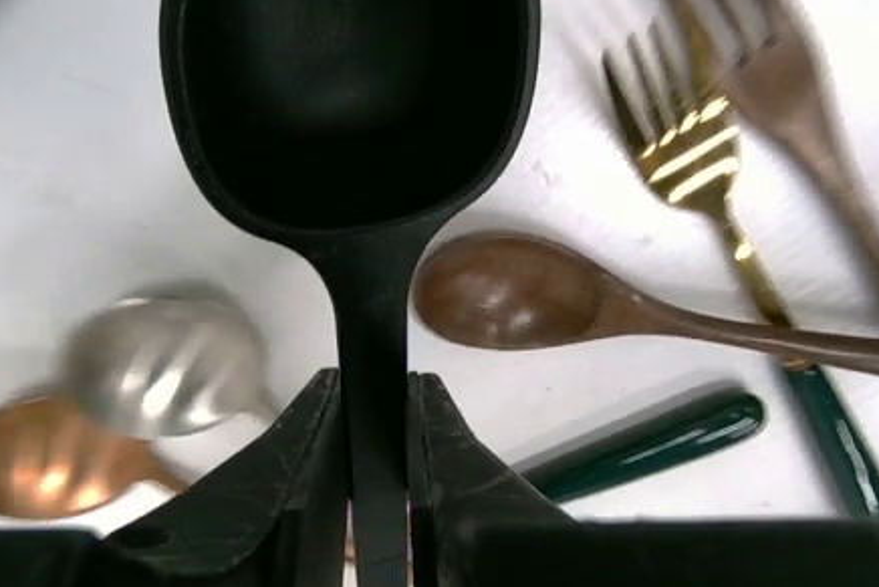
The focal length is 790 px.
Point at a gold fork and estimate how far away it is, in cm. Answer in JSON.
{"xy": [680, 148], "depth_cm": 18.8}
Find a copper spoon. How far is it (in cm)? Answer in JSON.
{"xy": [35, 460], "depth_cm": 20.4}
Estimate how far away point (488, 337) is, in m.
0.201
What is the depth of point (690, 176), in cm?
19.2
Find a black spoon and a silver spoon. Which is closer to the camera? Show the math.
Black spoon: at (349, 19), depth ≈ 10.4 cm
Silver spoon: at (152, 366), depth ≈ 19.3 cm
Comparison: 10.4 < 19.3
Closer to the camera: black spoon
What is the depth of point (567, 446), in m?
0.232
